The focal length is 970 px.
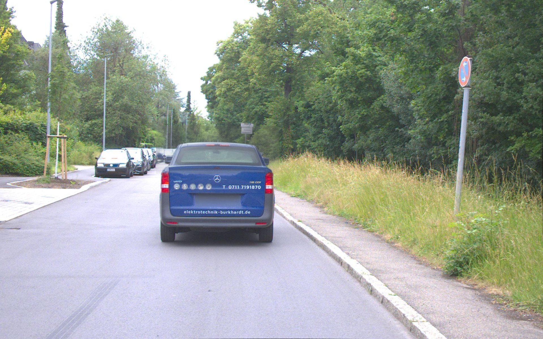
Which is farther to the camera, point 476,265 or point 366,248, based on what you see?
point 366,248

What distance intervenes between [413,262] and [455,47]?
2589 centimetres

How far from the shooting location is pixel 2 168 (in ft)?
136

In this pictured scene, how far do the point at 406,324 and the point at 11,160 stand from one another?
34929 millimetres

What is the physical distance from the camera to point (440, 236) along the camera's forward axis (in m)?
13.7

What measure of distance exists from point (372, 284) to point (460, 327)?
2585 millimetres

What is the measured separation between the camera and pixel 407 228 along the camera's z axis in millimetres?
16090

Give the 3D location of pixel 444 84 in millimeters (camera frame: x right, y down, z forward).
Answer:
(6244, -2889, 34649)

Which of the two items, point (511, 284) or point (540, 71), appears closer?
point (511, 284)

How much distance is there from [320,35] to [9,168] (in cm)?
2730

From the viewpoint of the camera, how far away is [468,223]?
1314 cm

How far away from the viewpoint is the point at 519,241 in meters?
10.7

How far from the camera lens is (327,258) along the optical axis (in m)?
15.0

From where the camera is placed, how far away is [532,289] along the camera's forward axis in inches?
397

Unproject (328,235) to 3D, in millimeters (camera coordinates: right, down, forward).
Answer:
(1109, 1295, 18182)

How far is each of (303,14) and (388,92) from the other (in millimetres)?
15420

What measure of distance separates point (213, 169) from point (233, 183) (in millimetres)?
357

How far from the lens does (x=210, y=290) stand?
11.7 metres

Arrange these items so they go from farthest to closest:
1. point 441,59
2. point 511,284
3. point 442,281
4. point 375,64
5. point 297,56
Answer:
point 297,56, point 375,64, point 441,59, point 442,281, point 511,284

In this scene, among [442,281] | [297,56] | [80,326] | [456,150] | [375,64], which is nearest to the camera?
[80,326]

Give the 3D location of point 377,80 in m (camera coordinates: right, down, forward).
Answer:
(5.50, -4.34, 49.49)

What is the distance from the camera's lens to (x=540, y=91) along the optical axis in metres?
26.3
